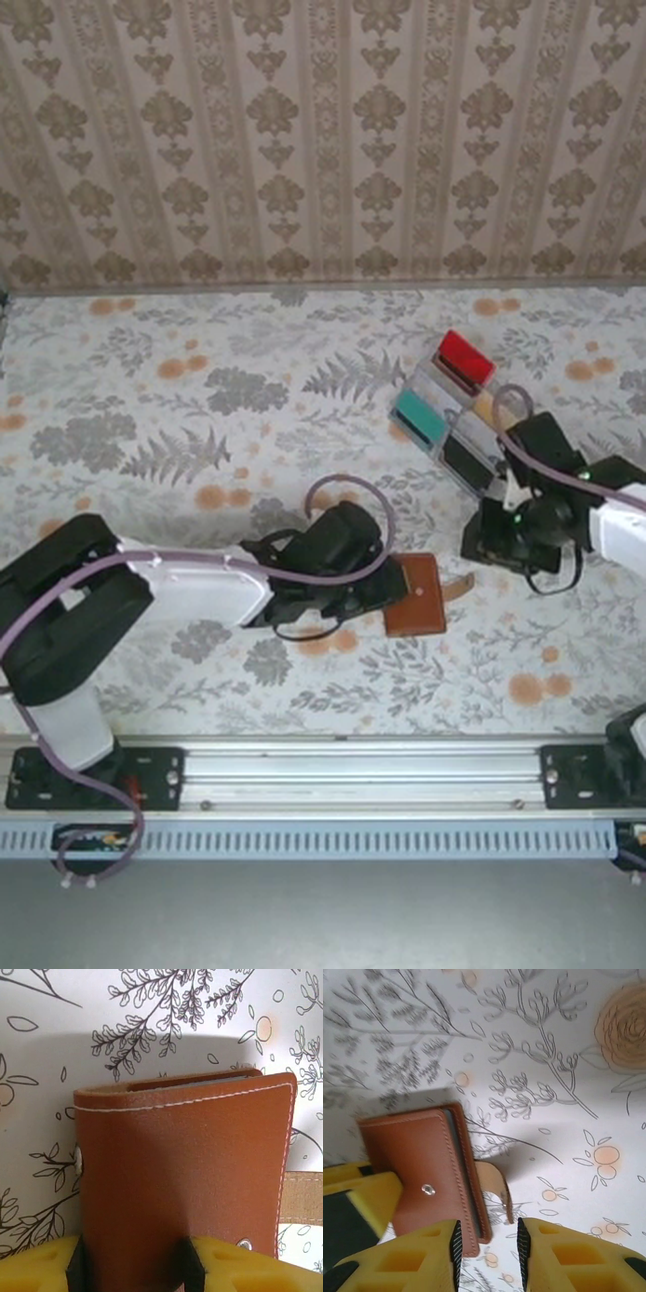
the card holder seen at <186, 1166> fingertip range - 2.7 cm
